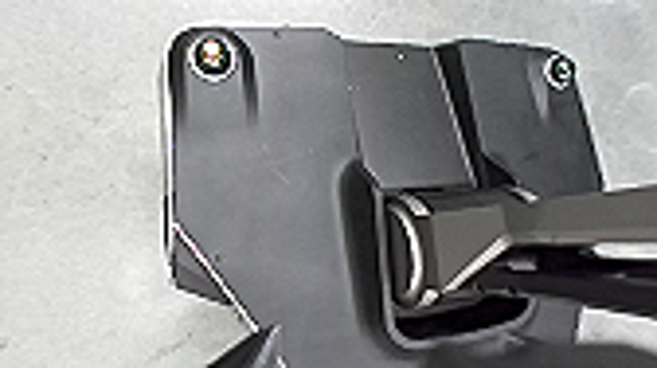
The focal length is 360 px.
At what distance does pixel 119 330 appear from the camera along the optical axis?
0.645m

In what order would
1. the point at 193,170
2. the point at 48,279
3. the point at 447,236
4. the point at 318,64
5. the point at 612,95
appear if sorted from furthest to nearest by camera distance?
the point at 612,95, the point at 48,279, the point at 318,64, the point at 193,170, the point at 447,236

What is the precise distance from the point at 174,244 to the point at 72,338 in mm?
420

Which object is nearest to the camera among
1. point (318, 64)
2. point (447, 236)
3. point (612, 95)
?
point (447, 236)

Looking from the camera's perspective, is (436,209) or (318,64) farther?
(318,64)

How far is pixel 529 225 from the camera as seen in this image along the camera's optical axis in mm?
289

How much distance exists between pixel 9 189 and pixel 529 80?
35.37 inches

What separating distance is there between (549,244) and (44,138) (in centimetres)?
78.8

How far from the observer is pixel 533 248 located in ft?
1.049

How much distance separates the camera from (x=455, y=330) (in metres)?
0.419

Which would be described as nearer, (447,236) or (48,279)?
(447,236)

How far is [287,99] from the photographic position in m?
0.448

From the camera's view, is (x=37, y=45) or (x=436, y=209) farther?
(x=37, y=45)

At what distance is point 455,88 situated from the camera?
1.836ft

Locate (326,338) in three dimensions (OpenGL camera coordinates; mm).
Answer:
(-2, -171, -392)

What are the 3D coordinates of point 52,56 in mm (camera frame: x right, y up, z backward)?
(-499, 231, -642)

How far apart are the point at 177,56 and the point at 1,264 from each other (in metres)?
0.509

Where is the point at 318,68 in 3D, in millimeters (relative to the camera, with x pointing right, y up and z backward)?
(-13, 153, -469)

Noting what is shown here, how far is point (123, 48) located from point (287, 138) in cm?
46.0

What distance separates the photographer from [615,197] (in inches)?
9.74

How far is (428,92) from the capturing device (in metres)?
0.562

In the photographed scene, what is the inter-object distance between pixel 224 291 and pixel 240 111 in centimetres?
20.9

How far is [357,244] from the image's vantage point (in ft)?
1.362
